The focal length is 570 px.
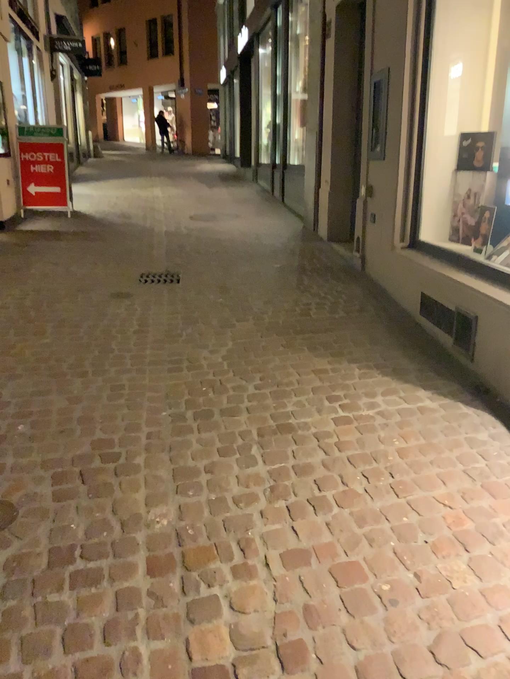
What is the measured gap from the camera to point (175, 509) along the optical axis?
202 centimetres

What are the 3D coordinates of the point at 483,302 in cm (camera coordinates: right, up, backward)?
(115, 15, -285)

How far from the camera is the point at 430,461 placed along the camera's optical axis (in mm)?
2238

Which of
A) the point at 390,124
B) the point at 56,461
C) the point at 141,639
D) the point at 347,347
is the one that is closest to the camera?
the point at 141,639

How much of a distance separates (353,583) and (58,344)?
2370 mm

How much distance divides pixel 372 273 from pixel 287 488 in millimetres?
2959

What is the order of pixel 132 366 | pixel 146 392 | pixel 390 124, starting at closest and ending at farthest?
pixel 146 392 → pixel 132 366 → pixel 390 124

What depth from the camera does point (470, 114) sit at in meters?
3.98

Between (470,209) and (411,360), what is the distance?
1.44 metres

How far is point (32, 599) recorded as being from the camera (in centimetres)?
163

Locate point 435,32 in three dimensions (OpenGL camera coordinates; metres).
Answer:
(1.22, 2.03, -3.82)

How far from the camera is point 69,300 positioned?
13.9 ft

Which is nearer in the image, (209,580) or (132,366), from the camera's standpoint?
(209,580)

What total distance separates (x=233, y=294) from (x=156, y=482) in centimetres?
241

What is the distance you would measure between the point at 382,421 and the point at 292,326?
130cm

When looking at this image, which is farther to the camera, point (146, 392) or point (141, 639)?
point (146, 392)

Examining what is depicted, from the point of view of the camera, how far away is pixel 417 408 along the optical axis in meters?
2.64

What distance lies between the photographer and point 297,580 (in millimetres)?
1698

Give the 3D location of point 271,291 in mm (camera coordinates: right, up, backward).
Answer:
(133, 315, -4434)

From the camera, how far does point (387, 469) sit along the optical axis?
2201 mm

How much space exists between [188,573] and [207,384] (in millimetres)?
1289

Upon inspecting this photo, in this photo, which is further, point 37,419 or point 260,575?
point 37,419

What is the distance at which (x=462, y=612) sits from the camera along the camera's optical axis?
1572mm
